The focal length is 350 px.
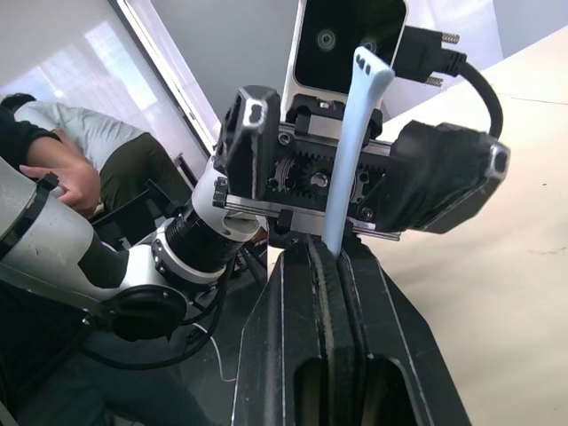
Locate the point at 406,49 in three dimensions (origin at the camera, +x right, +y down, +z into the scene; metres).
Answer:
(0.052, -0.069, 0.146)

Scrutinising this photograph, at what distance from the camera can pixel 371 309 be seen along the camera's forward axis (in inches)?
2.51

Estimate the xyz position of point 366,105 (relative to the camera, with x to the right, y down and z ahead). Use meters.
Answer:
(0.017, -0.021, 0.069)

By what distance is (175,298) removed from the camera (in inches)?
11.30

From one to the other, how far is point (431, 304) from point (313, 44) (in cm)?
19.4

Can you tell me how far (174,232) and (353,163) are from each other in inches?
8.98

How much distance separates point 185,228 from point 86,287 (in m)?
0.083

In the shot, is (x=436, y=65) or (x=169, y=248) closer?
(x=436, y=65)

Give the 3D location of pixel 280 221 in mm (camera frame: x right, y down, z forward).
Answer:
(-1, 3, 128)

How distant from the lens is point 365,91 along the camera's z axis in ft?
0.226

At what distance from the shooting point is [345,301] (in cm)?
6.7

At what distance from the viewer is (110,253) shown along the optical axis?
283 millimetres

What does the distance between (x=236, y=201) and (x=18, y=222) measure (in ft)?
0.594

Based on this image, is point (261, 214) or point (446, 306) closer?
point (261, 214)

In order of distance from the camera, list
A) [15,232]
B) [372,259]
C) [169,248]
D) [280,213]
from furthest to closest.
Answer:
[169,248], [15,232], [280,213], [372,259]

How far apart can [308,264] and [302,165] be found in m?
0.060

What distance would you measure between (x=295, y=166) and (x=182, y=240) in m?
0.173

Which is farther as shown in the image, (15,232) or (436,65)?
(15,232)

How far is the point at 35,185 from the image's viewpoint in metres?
0.248

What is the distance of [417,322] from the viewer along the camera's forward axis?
64mm

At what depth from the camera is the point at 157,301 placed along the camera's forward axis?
0.910ft

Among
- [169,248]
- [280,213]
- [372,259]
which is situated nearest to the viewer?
[372,259]

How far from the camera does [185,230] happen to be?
272 millimetres
